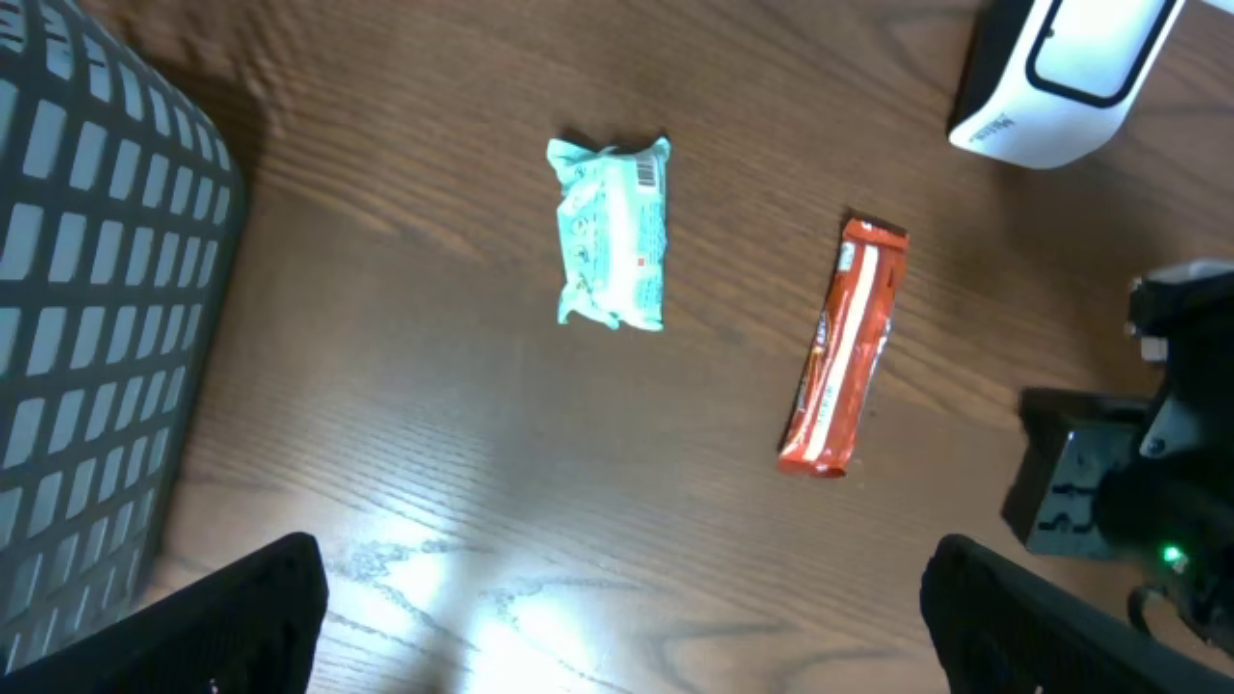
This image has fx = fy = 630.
Is the orange packet @ 855,324 more than 20 mm wide, edge to edge?
A. No
B. Yes
Answer: B
Measure longest side of the orange packet @ 855,324.
A. 348 mm
B. 94 mm
C. 181 mm
D. 668 mm
Answer: C
the depth at the teal snack packet @ 610,211?
A. 385 mm
B. 625 mm
Answer: A
Length of the straight line joining the teal snack packet @ 610,211 and the orange packet @ 855,324?
A. 193 mm
B. 98 mm
Answer: A
Tell me the distance from the viewpoint to the white barcode scanner.
A. 245 mm
B. 372 mm
Answer: B
